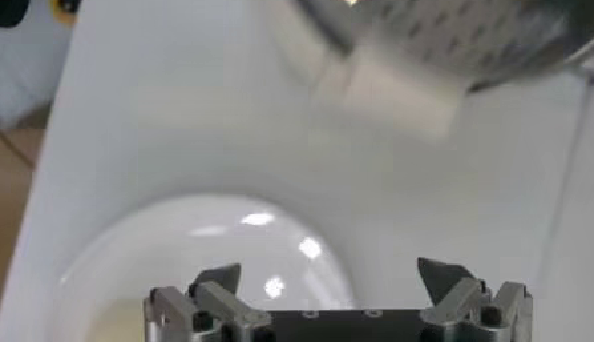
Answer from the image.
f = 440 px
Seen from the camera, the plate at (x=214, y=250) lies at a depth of 463mm.
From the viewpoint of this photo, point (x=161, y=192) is 455mm away.
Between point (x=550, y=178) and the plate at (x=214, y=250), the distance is 426mm.
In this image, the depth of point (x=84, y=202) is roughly 442mm.
